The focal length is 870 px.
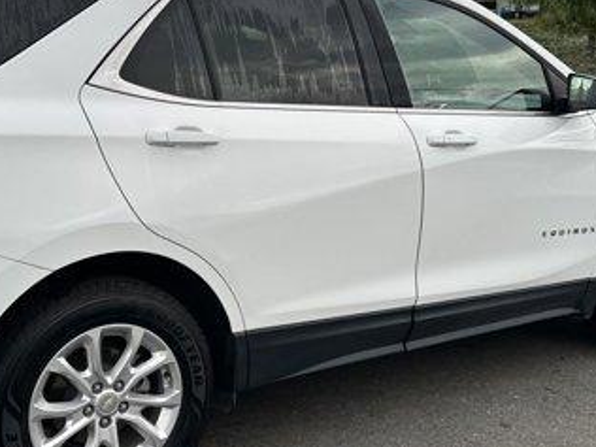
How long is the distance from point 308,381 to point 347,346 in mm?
846

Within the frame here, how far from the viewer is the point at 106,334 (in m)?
2.65

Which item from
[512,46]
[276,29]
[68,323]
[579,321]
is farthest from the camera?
[579,321]

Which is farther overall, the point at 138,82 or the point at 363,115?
the point at 363,115

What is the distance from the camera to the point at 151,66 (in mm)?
2730

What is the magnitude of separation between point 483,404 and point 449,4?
5.46 ft

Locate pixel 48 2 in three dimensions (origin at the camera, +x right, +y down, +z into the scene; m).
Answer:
(-0.77, -0.68, 2.62)

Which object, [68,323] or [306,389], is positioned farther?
[306,389]

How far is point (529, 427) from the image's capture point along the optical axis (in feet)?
11.6

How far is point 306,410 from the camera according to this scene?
12.1ft

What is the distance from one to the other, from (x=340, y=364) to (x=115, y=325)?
37.7 inches

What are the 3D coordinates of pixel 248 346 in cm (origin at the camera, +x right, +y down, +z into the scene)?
(-17, 42, 295)

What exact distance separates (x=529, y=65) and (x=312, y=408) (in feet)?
5.66

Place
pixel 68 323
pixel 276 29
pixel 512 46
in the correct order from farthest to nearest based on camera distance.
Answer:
pixel 512 46
pixel 276 29
pixel 68 323

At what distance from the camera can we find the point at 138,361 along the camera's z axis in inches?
109

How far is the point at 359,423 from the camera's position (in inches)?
140

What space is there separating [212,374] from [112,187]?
0.80 m

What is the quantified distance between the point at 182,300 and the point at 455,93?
1440mm

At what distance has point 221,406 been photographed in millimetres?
3072

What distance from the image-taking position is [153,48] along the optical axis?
2.75m

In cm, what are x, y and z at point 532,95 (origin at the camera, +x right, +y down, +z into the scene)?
(99, -54, 381)

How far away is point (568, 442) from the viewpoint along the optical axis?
340 cm

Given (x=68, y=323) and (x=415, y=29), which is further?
(x=415, y=29)
